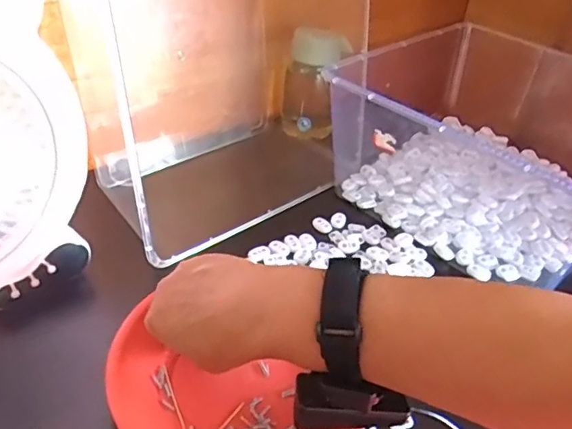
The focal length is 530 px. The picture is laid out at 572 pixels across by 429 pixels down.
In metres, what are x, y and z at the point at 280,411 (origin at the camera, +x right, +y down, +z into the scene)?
(-0.004, 0.144, 0.389)

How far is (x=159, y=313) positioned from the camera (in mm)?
366

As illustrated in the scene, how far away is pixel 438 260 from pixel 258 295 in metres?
0.268

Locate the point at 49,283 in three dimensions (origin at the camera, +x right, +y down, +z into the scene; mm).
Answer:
(-206, 60, 462)

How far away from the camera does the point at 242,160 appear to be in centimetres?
66.7

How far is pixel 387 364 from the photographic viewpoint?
1.014 ft

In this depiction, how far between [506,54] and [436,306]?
56.6cm

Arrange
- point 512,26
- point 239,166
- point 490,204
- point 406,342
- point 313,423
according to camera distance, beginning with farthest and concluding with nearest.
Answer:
point 512,26
point 239,166
point 490,204
point 313,423
point 406,342

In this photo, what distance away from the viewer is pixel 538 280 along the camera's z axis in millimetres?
539

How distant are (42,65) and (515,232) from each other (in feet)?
1.576

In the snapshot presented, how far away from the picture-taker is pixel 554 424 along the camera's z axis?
27.6cm

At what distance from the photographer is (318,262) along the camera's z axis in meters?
0.527

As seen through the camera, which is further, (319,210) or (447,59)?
(447,59)

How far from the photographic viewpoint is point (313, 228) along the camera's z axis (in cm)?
56.8

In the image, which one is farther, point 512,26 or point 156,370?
point 512,26

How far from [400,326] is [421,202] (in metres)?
0.322

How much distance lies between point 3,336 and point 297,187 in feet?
1.185

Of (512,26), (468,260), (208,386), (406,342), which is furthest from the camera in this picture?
(512,26)

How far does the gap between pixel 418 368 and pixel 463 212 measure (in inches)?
12.67

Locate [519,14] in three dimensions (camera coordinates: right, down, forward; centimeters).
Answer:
(35.9, -30.8, 82.5)

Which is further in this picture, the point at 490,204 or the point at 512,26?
the point at 512,26

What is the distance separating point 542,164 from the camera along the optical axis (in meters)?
0.664

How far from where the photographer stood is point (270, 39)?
0.730 m
